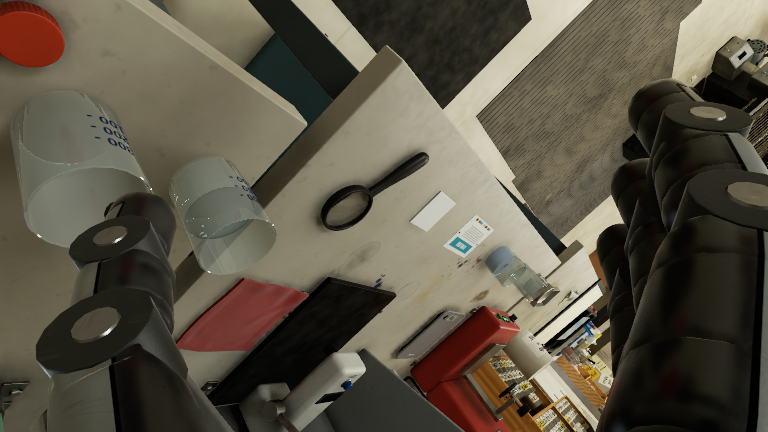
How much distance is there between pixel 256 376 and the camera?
875mm

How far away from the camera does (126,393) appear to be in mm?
73

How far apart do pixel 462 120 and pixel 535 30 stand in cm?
50.8

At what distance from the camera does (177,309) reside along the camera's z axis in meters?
0.617

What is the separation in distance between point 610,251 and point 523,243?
1.216 metres

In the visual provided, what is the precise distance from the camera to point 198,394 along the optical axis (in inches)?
23.60

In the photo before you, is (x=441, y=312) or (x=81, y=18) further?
(x=441, y=312)

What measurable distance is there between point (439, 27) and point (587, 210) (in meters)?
3.549

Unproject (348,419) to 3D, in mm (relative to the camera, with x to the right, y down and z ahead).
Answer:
(-89, 512, 1122)

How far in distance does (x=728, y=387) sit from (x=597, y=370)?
7047 millimetres

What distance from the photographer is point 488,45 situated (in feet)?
6.242

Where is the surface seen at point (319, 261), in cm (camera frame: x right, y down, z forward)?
(-10.7, 7.5, 73.8)

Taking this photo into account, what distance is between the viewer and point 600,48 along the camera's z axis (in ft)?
8.035

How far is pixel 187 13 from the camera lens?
115.3 centimetres

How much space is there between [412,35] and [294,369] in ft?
4.034

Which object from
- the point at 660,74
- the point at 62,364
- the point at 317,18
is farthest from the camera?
the point at 660,74

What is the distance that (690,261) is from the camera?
2.34 inches

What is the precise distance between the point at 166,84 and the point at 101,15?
0.238 feet

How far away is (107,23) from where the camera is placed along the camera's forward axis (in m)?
0.333

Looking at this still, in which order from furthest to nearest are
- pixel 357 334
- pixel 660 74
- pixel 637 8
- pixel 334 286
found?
pixel 660 74 > pixel 637 8 > pixel 357 334 > pixel 334 286

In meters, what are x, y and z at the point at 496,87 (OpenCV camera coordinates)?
(0.545, -0.623, 2.160)

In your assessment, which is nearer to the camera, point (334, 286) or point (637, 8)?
point (334, 286)

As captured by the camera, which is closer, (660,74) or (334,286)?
(334,286)
